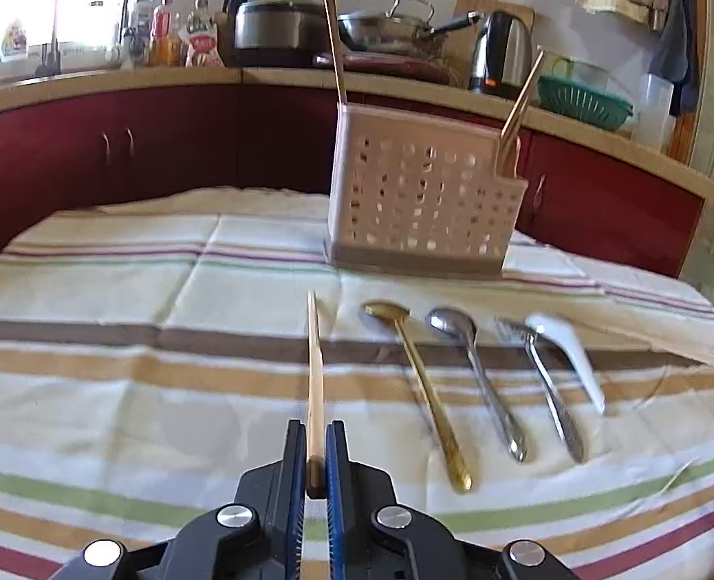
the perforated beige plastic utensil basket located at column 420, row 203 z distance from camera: 14.6 inches
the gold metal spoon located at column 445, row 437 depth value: 8.6 inches
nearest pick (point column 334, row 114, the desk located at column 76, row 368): the desk located at column 76, row 368
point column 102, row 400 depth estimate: 8.1 inches
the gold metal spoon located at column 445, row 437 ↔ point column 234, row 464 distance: 4.5 inches
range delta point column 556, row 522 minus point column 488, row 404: -3.1 inches
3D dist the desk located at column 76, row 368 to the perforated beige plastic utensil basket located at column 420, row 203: 12.0 inches
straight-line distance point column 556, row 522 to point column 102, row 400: 10.3 inches
